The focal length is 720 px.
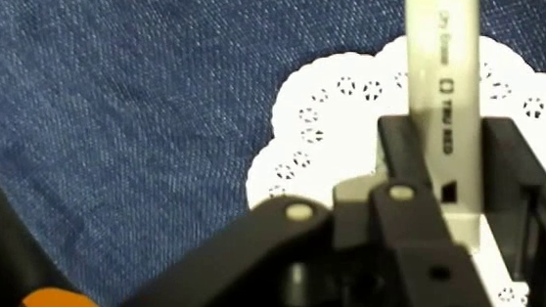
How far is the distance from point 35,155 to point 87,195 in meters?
0.05

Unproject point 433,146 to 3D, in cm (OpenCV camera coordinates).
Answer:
(3.6, -0.2, 16.0)

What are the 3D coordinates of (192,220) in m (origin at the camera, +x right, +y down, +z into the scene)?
(-0.057, 0.047, 0.526)

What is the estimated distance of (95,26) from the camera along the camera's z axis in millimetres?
431

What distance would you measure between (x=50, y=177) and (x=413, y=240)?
46.0cm

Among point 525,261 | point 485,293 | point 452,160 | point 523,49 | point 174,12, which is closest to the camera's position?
point 485,293

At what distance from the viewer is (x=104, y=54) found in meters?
0.44

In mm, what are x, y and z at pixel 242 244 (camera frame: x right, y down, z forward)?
(-5, 14, 113)

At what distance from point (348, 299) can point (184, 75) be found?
0.33m

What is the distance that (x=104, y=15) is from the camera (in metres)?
0.42

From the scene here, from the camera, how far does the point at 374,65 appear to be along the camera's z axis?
1.282 feet

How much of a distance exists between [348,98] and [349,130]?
0.074 ft

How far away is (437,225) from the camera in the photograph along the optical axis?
119 mm

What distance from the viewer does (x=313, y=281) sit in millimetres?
121

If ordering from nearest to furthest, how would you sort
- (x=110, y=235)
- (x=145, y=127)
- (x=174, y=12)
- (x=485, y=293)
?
(x=485, y=293) < (x=174, y=12) < (x=145, y=127) < (x=110, y=235)

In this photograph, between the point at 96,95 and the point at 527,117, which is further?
the point at 96,95

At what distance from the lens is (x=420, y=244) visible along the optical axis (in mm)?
106

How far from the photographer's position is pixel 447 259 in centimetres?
10.1

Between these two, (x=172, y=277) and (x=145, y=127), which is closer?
(x=172, y=277)

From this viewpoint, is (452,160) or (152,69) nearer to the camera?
(452,160)

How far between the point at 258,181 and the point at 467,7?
0.32 meters

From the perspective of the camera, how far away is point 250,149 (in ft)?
1.52
